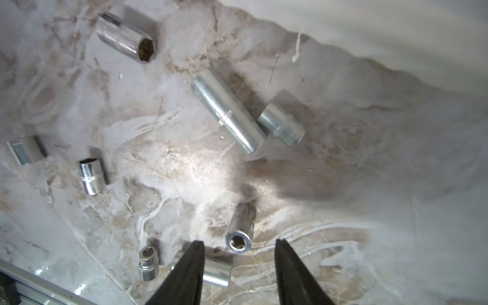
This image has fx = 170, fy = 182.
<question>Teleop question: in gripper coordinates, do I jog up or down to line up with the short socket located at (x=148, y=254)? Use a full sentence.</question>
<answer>For pointing at the short socket located at (x=148, y=254), the required vertical shift in the tool frame is down.</answer>
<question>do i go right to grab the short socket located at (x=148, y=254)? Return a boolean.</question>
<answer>false</answer>
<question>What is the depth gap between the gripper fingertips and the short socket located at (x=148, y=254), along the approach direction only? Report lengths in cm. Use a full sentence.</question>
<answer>In the pointing direction, the distance still to close between the jaws and the short socket located at (x=148, y=254) is 3.4cm.</answer>
